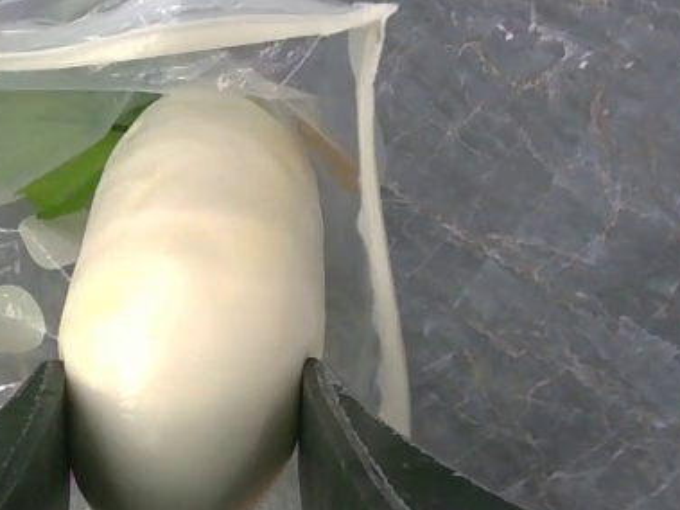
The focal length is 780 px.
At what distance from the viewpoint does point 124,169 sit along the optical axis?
157 millimetres

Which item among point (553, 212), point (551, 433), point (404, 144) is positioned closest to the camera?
point (551, 433)

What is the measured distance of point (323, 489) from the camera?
0.378ft

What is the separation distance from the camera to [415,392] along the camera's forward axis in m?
0.275

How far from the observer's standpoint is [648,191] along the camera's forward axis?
0.296m

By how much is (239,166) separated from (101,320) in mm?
45

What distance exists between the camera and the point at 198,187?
14.9 centimetres

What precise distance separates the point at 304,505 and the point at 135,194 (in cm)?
6.7

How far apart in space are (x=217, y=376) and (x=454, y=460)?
155mm

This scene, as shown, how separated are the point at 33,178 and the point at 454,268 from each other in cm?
16.6

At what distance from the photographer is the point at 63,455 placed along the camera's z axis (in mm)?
113

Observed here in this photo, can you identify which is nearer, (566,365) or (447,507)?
(447,507)

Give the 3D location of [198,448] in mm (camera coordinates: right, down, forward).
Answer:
(-23, 31, 122)

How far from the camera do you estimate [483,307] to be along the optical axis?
0.285 m

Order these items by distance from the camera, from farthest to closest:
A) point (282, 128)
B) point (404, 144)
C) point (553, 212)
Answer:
point (404, 144)
point (553, 212)
point (282, 128)

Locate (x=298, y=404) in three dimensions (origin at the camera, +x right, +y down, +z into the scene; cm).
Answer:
(-0.8, 2.7, 14.2)

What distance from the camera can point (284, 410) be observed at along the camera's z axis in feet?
0.448

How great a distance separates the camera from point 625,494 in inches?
9.94

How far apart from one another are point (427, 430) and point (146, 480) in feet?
0.529

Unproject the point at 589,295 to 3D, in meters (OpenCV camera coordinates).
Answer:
(0.083, 0.014, 0.282)

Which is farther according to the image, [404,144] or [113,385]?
[404,144]

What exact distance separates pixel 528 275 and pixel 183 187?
17.0cm

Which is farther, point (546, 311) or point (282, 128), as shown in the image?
point (546, 311)
